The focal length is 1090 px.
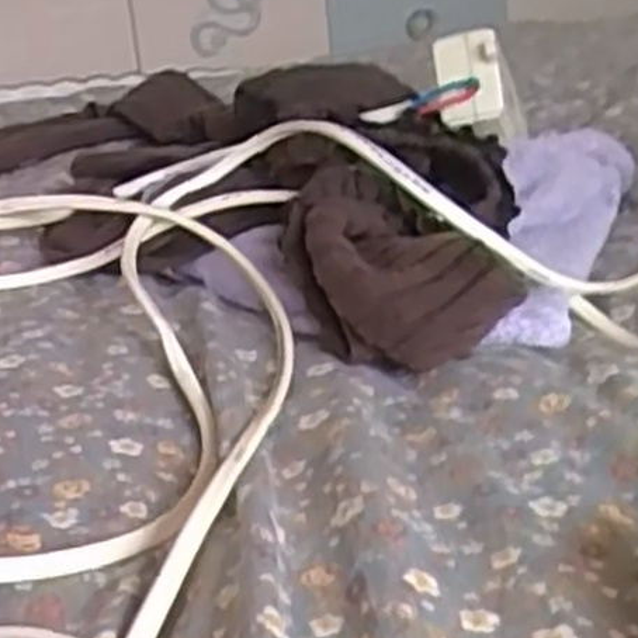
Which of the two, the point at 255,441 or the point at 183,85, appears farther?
the point at 183,85

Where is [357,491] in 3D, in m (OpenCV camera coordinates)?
(0.013, 0.057, 0.362)

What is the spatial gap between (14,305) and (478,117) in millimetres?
274

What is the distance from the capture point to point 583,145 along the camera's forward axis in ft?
2.148

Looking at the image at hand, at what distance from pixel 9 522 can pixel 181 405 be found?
0.110 metres

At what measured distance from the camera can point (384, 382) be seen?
462mm

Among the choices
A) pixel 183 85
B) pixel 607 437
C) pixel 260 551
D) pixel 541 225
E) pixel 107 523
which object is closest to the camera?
pixel 260 551

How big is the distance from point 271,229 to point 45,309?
0.405ft

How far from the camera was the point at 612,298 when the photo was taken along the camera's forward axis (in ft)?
1.781

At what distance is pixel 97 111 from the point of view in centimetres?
88.5

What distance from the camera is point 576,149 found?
2.131ft

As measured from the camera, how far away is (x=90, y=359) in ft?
1.587

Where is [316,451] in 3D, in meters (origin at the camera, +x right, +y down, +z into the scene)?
(-0.001, 0.049, 0.404)

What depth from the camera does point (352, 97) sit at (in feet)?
2.051

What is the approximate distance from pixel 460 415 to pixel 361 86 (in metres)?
0.280

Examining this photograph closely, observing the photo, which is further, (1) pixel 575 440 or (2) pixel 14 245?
(2) pixel 14 245

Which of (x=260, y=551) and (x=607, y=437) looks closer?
(x=260, y=551)

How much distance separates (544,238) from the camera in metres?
0.602

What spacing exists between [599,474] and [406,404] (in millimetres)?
87

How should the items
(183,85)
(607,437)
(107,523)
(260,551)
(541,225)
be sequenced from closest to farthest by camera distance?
1. (260,551)
2. (107,523)
3. (607,437)
4. (541,225)
5. (183,85)

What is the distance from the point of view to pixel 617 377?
45.4cm

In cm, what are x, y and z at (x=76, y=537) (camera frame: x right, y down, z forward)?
(-8.0, 7.3, 35.7)

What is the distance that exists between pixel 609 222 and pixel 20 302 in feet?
1.078
